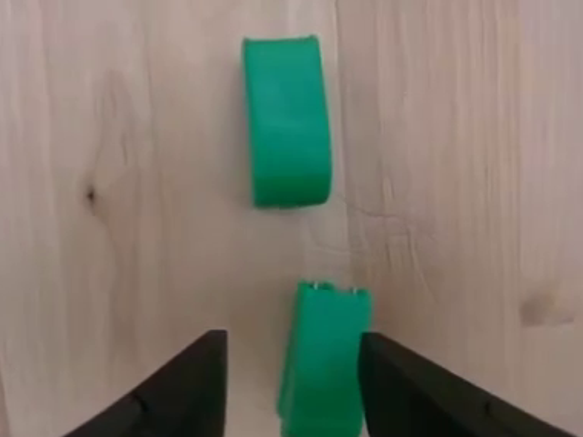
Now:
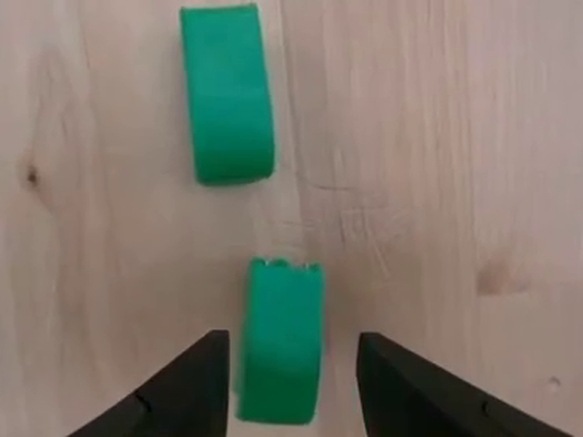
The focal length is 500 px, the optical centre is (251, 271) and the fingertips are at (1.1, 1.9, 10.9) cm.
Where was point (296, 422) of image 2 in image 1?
out of view
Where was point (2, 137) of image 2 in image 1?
[64, 157]
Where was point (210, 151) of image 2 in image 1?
[269, 177]
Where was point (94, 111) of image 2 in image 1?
[153, 132]
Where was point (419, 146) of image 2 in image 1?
[468, 175]
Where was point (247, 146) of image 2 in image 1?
[305, 174]
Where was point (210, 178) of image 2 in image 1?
[266, 203]
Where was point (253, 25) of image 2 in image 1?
[314, 57]
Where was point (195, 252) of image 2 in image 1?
[244, 273]
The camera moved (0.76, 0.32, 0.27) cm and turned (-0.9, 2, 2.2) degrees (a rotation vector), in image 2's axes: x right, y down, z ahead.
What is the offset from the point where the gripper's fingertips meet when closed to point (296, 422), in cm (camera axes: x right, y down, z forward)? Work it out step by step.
In image 1: out of view, so can't triangulate
Depth ≈ 11.3 cm
Right of the camera = (x − centre x) × depth ÷ focal length = (296 − 251) × 11.3 ÷ 500 = 1.0 cm
Down from the camera = (y − centre y) × depth ÷ focal length = (422 − 271) × 11.3 ÷ 500 = 3.4 cm
From the fingertips = (right, down, depth) − fingertips = (1.0, 3.4, 11.3) − (1.1, 1.9, 10.9) = (-0.1, 1.5, 0.4) cm
If I closed now, would that point be between the fingertips? maybe
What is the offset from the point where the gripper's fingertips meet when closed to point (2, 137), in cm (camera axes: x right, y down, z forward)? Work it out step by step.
In image 1: (64, 157)
Lens distortion: small
Corrected for the turn = (64, 157) rotated by (0.9, -2, -2.2) degrees = (39, 155)
Shift in x = 39 − 2 = 37 px
Pixels from centre = 39 − 251 = -212 px
Depth = (focal length × move right − pixels from centre × move ahead) ÷ shift = (500 × 0.76 − (-212) × 0.27) ÷ 37 = (380 − (-57.24)) ÷ 37 = 437.24 ÷ 37 = 11.8 cm
Right of the camera = (x − centre x) × depth ÷ focal length = (2 − 251) × 11.8 ÷ 500 = -5.9 cm
Down from the camera = (y − centre y) × depth ÷ focal length = (137 − 271) × 11.8 ÷ 500 = -3.2 cm
From the fingertips = (right, down, depth) − fingertips = (-5.9, -3.2, 11.8) − (1.1, 1.9, 10.9) = (-7.0, -5.1, 0.9) cm
If I closed now, would that point be between the fingertips? no
